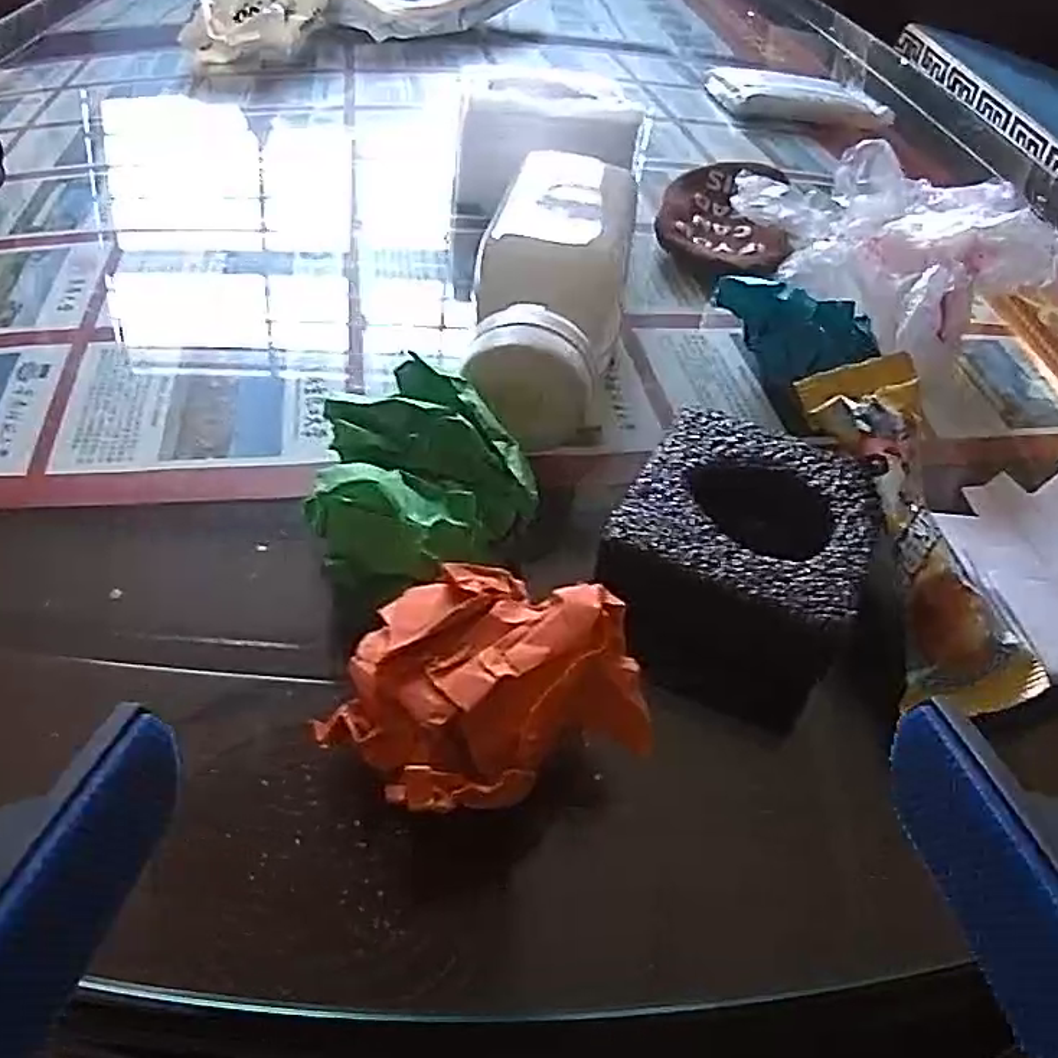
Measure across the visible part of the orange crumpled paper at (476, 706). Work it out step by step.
Actual span ≈ 5.1 cm
Endpoints: (444, 564), (500, 808)
Apparent span = sqrt((500 - 444)^2 + (808 - 564)^2) = 250 px
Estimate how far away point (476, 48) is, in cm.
63.1
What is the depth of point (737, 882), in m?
0.177
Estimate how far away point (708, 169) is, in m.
0.422
